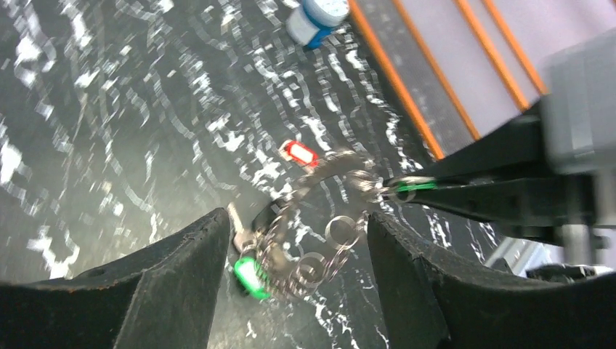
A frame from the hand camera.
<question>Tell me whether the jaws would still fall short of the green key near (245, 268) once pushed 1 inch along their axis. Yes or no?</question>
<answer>Yes</answer>
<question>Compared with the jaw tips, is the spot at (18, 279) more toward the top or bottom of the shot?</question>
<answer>Bottom</answer>
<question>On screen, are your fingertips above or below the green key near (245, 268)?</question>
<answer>Above</answer>
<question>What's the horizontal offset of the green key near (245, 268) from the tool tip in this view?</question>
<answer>2 inches to the left</answer>
